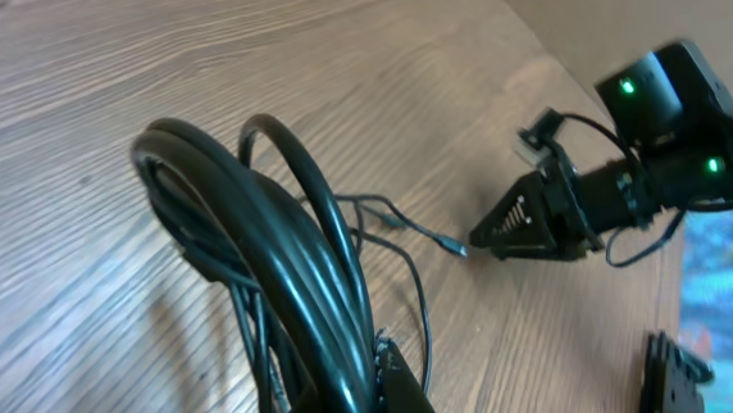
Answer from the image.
**Question:** Find the depth of the spot at pixel (379,31). (Unit: centimeters) Reply in plain English.
**Answer:** In camera coordinates, the spot at pixel (379,31) has a depth of 52.7 cm.

**Question:** Find the depth of the spot at pixel (661,196). (Unit: centimeters) Reply in plain English.
**Answer:** In camera coordinates, the spot at pixel (661,196) has a depth of 32.8 cm.

**Question:** Find the depth of the spot at pixel (387,40). (Unit: centimeters) Reply in plain English.
**Answer:** In camera coordinates, the spot at pixel (387,40) has a depth of 52.5 cm.

**Question:** Find the depth of the spot at pixel (377,286). (Unit: centimeters) Reply in plain English.
**Answer:** In camera coordinates, the spot at pixel (377,286) has a depth of 35.6 cm.

